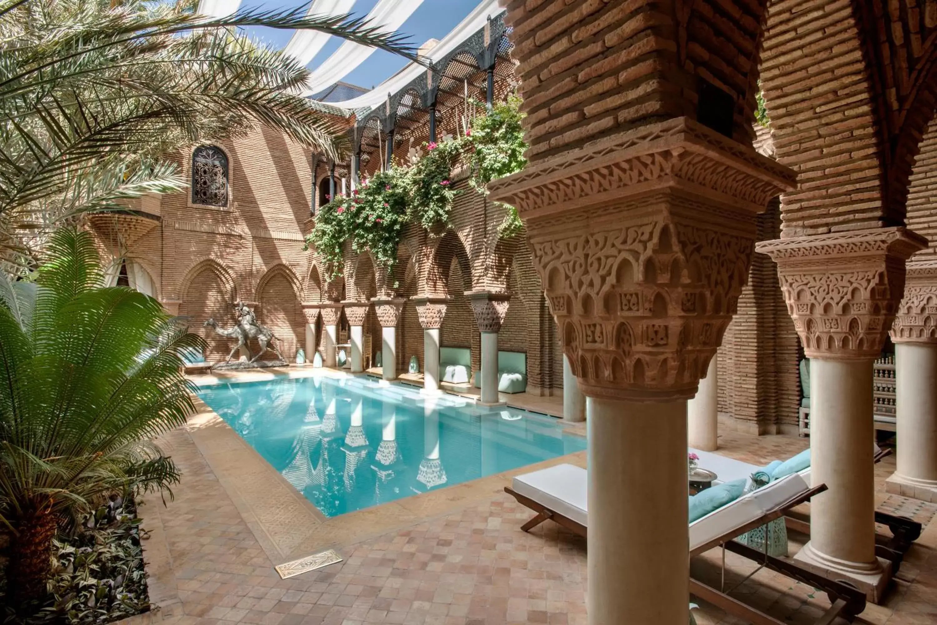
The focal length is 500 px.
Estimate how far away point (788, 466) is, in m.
4.29
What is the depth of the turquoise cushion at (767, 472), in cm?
415.2
